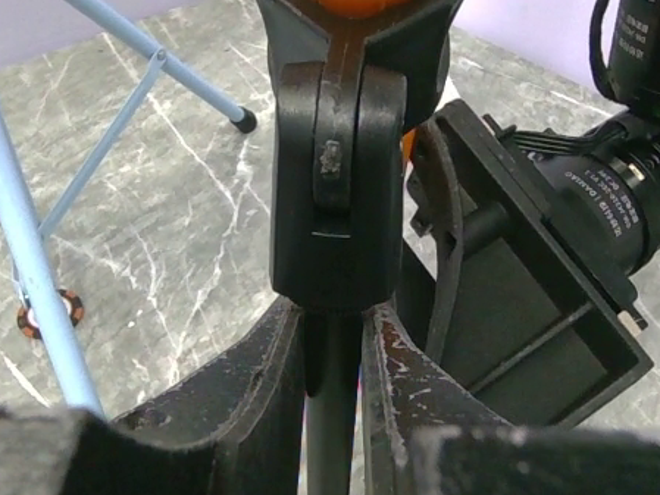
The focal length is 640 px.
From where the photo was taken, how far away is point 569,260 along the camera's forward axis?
0.187m

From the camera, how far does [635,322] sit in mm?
195

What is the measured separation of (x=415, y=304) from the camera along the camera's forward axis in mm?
223

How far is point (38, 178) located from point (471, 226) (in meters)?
0.429

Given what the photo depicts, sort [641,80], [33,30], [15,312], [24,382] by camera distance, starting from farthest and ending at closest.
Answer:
[33,30], [15,312], [24,382], [641,80]

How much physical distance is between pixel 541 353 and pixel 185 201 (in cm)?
37.4

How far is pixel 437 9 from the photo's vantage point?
0.099 meters

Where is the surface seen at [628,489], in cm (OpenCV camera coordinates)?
(1.5, 1.2, 3.2)

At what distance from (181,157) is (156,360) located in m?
0.204

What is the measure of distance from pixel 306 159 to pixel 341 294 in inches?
0.94

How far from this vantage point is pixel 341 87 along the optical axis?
9.2 cm

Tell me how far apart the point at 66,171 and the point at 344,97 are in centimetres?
48.8

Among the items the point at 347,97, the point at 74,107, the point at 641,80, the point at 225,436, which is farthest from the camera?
the point at 74,107

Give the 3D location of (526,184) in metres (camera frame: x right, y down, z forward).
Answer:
(0.062, -0.020, 0.197)

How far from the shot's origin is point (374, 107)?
3.59 inches

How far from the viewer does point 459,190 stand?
20.1 cm

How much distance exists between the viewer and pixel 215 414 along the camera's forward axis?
0.079 metres

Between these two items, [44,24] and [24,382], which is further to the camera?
[44,24]

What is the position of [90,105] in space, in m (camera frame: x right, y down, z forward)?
(-0.219, -0.132, 0.591)

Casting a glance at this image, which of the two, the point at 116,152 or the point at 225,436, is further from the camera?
the point at 116,152

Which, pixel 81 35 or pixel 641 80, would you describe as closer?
pixel 641 80

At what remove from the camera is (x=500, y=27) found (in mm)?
752

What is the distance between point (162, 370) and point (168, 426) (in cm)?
34.5
